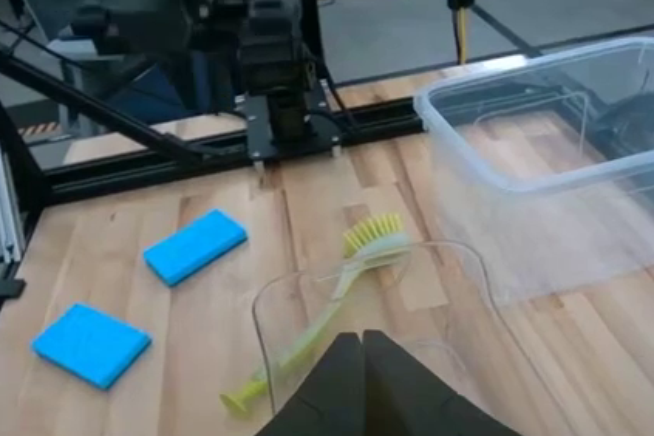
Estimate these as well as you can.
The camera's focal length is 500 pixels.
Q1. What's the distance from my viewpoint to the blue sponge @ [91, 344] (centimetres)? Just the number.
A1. 47.6

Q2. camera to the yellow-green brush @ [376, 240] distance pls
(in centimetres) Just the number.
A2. 50.6

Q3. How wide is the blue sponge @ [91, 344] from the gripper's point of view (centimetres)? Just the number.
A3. 6.4

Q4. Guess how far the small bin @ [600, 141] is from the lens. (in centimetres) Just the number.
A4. 58.2

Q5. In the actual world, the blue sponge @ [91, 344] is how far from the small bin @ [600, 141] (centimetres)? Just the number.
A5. 60.1

